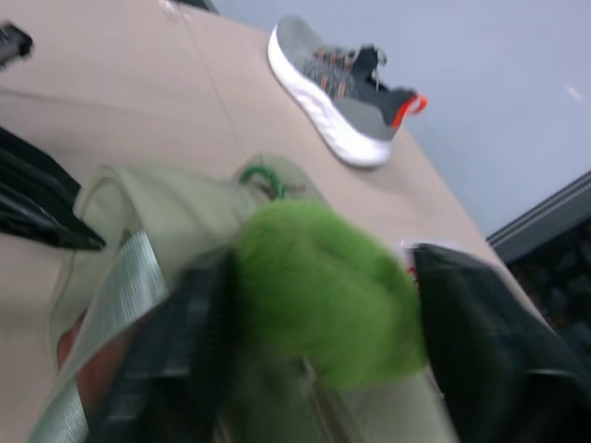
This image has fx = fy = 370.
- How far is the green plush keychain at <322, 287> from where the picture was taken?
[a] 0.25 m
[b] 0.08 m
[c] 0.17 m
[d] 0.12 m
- [b]
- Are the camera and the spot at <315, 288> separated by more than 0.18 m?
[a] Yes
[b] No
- [b]
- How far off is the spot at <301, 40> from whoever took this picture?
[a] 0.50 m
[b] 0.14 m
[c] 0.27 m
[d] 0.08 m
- [a]
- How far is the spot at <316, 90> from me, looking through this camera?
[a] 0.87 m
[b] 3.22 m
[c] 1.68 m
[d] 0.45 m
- [d]
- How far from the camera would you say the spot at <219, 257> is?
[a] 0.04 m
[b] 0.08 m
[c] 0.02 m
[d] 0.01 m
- [b]
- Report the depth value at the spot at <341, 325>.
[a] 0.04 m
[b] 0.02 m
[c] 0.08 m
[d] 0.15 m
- [c]
